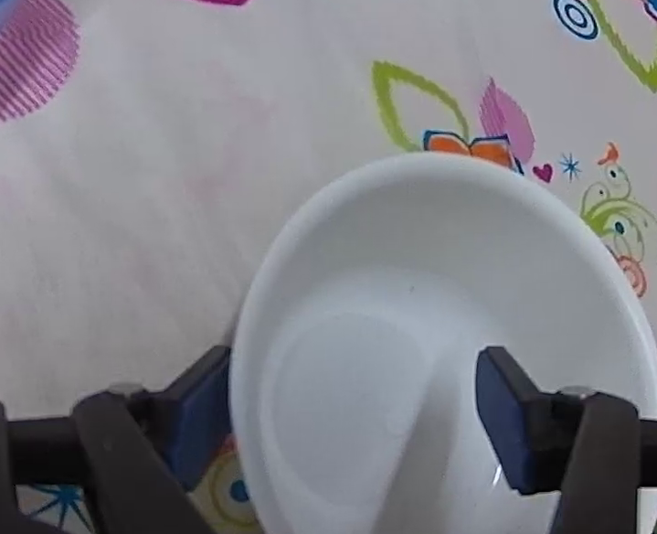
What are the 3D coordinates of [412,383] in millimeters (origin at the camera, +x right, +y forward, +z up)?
(21, 173, -30)

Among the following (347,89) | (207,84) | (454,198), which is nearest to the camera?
(454,198)

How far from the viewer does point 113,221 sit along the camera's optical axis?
6.65 inches

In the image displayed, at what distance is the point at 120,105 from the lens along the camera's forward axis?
0.588ft

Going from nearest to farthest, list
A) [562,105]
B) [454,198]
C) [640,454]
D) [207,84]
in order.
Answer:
[640,454] → [454,198] → [207,84] → [562,105]

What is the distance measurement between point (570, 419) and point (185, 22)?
0.158m

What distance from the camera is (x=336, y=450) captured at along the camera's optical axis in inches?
6.41

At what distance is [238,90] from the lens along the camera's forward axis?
197mm

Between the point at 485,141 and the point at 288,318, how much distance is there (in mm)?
114

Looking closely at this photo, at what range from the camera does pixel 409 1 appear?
24.1cm

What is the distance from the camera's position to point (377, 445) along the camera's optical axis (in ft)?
0.547

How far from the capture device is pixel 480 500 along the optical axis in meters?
0.170

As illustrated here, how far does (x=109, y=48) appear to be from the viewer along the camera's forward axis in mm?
182

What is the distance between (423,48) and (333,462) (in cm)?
15.0

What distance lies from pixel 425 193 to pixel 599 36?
0.196 m

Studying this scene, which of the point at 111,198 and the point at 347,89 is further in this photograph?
the point at 347,89

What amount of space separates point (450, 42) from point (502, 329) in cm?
12.1

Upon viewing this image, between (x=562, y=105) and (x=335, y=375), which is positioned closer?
(x=335, y=375)

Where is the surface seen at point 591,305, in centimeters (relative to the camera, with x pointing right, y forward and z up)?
(6.7, 16.4, -1.1)

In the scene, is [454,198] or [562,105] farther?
[562,105]

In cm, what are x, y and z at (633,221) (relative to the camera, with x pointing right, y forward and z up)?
(12.3, 25.6, 1.7)

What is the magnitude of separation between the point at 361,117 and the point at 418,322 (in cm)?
7.4

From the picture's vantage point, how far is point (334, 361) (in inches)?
6.57
